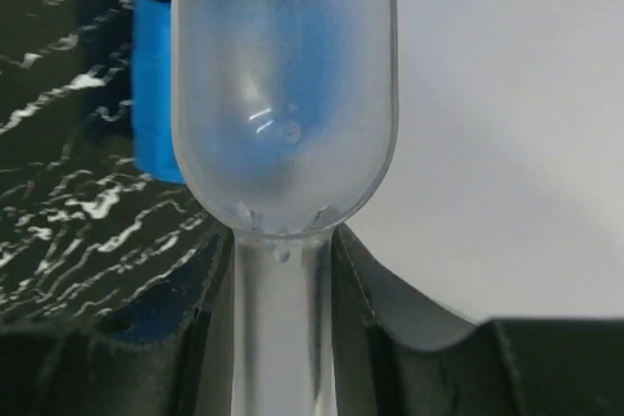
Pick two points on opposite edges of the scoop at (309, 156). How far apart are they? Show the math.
Real size: about 5.1 cm
Opposite edges: (176, 156), (390, 156)
Size in the image = 390 - 176 = 214 px
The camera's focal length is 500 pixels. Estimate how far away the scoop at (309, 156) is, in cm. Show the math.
Distance from the camera = focal length * real size / size in the image = 500 * 5.1 / 214 = 11.9 cm
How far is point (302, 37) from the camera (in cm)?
11.9
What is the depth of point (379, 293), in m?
0.088
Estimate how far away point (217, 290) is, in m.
0.091
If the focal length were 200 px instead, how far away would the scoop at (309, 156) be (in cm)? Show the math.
Distance from the camera = focal length * real size / size in the image = 200 * 5.1 / 214 = 4.8 cm
